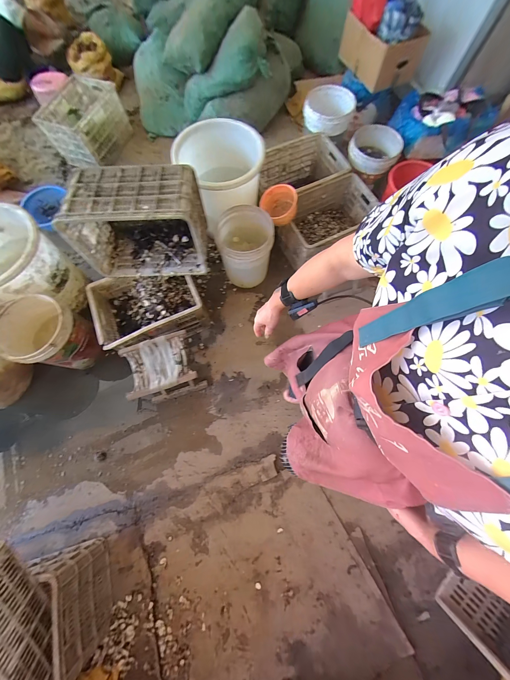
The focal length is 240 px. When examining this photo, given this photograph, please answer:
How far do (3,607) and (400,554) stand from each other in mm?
1579

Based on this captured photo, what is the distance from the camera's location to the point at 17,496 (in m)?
1.23

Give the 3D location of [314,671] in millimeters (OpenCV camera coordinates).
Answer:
(258, 1441, 1029)

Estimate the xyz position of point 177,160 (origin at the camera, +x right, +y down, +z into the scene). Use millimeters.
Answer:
(-476, -1096, 1448)

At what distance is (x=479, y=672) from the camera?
1013mm

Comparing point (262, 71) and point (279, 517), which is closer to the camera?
point (279, 517)

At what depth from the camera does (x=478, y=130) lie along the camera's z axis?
48.74 inches

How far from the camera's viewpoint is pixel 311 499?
120.1cm

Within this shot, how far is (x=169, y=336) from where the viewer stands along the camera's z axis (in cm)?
114.2

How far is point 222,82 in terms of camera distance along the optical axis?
1.55m

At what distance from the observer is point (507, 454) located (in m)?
0.17

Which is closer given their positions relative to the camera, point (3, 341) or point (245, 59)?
point (3, 341)

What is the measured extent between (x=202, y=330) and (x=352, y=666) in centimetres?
172.8

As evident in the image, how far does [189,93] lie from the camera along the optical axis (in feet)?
6.39

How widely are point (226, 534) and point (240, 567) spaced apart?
0.15 m

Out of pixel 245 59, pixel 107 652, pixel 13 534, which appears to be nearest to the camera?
pixel 107 652

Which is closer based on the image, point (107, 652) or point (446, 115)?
point (107, 652)

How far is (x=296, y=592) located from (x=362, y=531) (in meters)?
0.41

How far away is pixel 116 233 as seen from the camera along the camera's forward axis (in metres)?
1.29

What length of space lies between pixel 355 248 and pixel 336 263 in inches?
2.66

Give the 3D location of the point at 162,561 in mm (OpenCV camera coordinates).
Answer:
(-445, 1070, 1141)

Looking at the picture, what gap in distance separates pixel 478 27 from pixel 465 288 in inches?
73.73

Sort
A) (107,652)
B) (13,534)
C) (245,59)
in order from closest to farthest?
1. (107,652)
2. (13,534)
3. (245,59)
